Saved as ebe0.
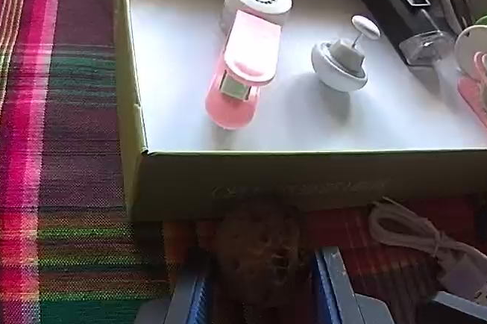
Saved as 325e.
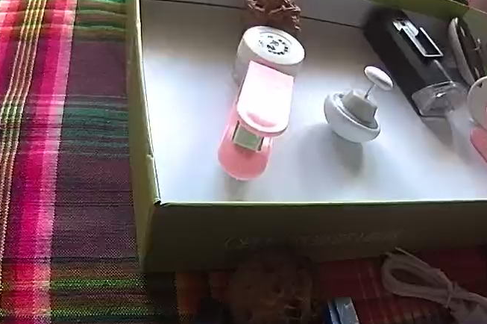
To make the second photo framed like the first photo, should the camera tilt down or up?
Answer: Down
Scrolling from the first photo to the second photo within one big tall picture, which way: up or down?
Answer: Up
